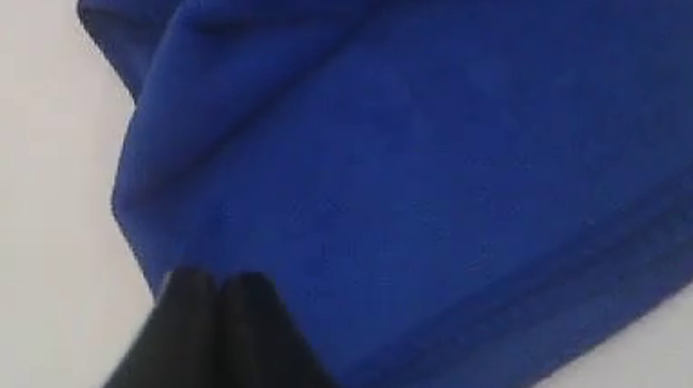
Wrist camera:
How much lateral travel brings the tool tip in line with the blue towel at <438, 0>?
right by 6.0 centimetres

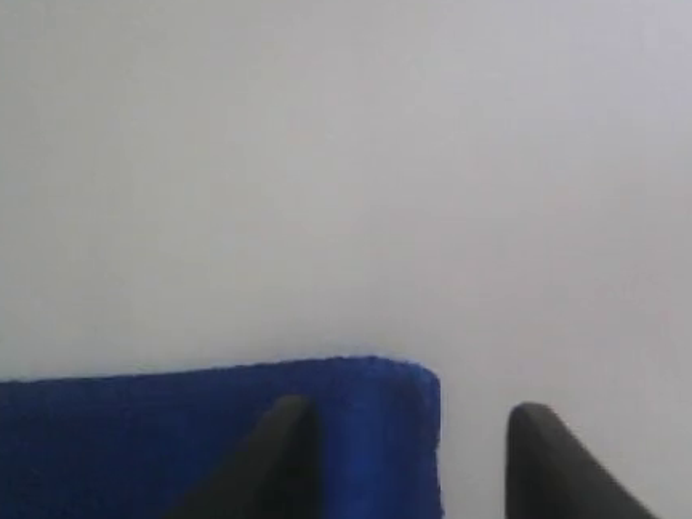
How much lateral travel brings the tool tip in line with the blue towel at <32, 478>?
left by 7.0 centimetres

